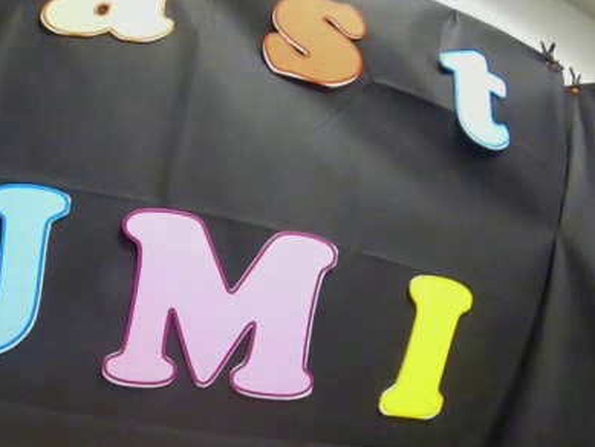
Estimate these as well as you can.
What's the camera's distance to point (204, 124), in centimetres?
75.8 centimetres
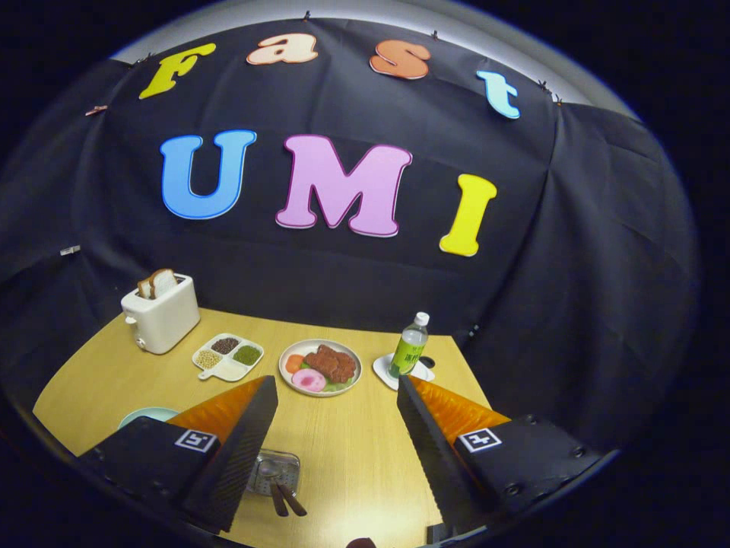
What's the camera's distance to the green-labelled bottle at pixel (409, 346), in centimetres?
50.5 centimetres
